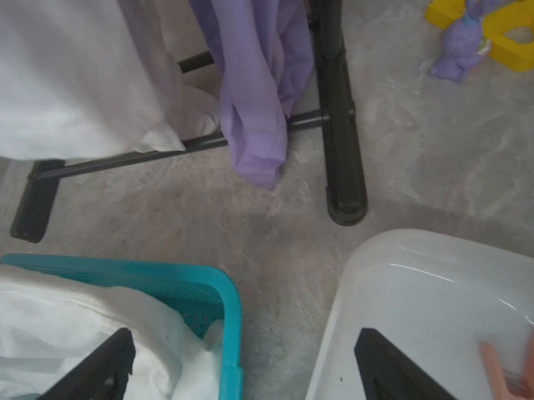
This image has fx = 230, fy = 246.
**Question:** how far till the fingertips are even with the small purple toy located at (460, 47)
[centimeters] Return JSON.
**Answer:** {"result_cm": 21.0}

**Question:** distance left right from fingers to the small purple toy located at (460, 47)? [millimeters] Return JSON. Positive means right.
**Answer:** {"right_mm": 213}

